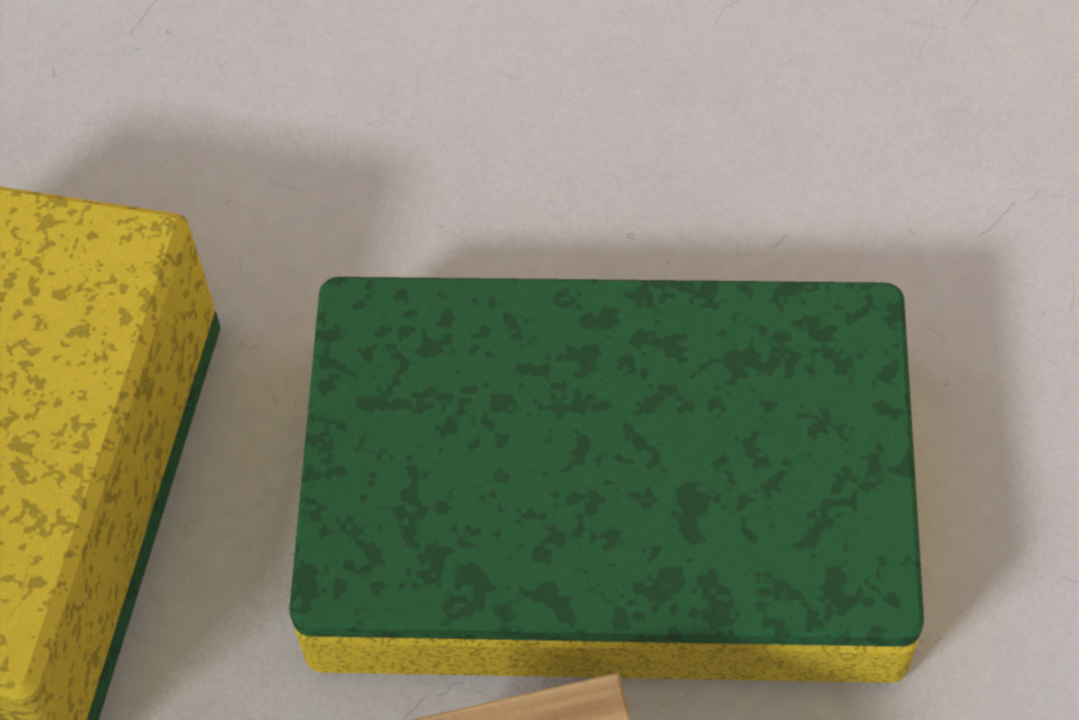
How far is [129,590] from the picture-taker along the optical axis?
39.5cm

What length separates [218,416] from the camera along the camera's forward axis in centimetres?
41.9

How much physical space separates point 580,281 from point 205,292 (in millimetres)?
72

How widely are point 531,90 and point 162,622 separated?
0.138 metres

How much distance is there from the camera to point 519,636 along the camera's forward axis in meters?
0.372

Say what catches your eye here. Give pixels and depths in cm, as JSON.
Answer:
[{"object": "sponge", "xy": [609, 480], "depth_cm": 38.2}]

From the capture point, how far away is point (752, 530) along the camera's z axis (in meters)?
0.377

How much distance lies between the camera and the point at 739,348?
0.395 metres

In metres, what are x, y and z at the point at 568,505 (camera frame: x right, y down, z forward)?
(0.005, 0.026, 0.380)

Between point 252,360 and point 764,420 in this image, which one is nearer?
point 764,420

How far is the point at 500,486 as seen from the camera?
38.2cm

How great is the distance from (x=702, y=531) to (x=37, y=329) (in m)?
0.123

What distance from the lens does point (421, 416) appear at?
390 millimetres

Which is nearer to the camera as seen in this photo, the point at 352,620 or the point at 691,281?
the point at 352,620

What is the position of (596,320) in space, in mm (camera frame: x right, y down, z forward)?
(11, -7, 398)

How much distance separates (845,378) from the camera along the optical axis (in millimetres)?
391

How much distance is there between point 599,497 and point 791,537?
34mm

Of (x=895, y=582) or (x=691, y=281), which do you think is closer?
(x=895, y=582)
